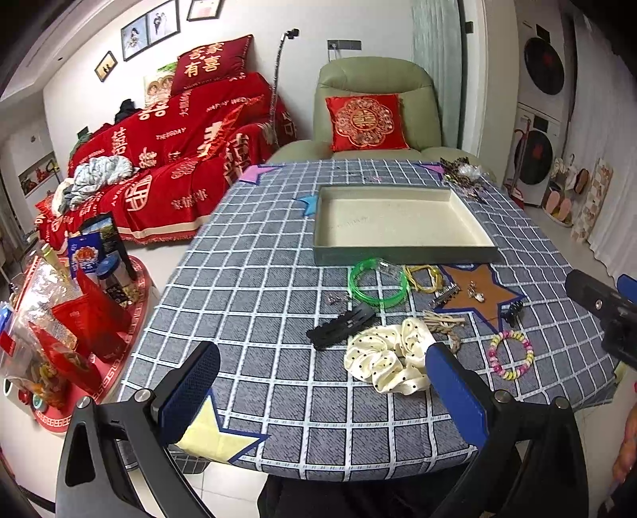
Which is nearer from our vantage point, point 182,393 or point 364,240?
point 182,393

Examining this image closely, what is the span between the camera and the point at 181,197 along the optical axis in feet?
3.793

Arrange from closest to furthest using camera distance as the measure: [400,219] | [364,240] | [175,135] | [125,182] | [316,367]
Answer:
[316,367], [364,240], [400,219], [125,182], [175,135]

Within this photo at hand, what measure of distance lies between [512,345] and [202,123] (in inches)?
76.96

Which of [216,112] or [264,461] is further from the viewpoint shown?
[216,112]

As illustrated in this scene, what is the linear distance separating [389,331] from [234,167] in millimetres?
1113

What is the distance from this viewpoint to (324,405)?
0.685ft

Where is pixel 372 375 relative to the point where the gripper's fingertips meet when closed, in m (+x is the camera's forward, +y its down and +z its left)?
(0.061, 0.052, -0.044)

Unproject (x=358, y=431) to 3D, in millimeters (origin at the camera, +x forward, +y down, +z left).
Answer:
(188, 144, -34)

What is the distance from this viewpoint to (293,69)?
138.6 centimetres

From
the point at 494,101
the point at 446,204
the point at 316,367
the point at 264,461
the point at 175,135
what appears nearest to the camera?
the point at 264,461

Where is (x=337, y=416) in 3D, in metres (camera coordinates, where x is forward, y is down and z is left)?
(0.200, 0.133, -0.014)

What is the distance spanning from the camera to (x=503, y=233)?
0.389 metres

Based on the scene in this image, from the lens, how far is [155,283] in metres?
1.170

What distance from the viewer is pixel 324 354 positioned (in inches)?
9.86

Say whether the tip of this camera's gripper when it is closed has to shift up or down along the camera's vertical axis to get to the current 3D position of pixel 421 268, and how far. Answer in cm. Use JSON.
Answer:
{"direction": "up", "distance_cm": 4.1}

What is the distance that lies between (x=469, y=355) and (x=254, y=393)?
23.7 cm

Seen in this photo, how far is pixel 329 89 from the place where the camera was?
1190 mm

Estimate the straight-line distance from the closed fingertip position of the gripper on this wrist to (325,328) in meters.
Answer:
0.142

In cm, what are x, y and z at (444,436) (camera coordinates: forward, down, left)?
(17.1, 15.4, -11.5)

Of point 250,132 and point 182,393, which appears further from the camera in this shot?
point 250,132

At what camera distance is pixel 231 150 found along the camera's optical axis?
1003 millimetres

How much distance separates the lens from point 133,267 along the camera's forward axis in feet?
2.341

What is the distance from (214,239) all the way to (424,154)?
3.714ft

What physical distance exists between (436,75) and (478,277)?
1534 mm

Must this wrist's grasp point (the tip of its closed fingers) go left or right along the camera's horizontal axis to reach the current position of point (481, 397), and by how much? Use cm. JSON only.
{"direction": "right", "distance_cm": 5.3}

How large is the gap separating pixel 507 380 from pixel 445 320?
0.360ft
